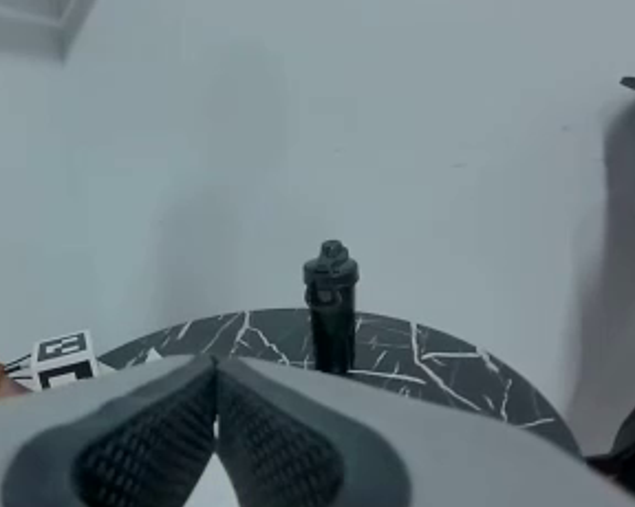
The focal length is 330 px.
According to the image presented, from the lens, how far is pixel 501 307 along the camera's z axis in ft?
2.975

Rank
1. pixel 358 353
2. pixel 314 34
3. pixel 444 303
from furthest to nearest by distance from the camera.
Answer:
pixel 444 303
pixel 314 34
pixel 358 353

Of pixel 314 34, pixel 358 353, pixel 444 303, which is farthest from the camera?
pixel 444 303

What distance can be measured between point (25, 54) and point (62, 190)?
1.913 ft

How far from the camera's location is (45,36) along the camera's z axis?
839mm

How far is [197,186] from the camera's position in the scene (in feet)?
3.188

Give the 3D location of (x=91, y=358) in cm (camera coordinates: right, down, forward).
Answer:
(-20.6, 11.0, 26.6)

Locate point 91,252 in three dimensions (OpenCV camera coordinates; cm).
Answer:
(-91.3, 2.2, 115.5)

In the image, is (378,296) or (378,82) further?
(378,296)

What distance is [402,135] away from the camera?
2.712 feet

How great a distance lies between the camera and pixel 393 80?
78.7 centimetres

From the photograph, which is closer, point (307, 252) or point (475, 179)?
point (475, 179)

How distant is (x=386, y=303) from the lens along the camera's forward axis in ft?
3.143

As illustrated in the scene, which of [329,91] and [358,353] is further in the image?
[329,91]

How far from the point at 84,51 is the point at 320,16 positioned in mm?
915

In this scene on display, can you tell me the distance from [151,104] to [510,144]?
1048 mm

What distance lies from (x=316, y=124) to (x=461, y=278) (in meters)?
0.554

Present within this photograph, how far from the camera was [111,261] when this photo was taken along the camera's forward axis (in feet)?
3.746

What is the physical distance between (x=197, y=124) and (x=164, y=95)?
164 millimetres

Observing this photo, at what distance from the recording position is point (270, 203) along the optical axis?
941 millimetres

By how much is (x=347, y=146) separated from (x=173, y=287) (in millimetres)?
756

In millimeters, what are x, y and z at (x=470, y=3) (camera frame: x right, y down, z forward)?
(419, -580, 695)

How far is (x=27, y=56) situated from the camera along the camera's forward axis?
0.785 m
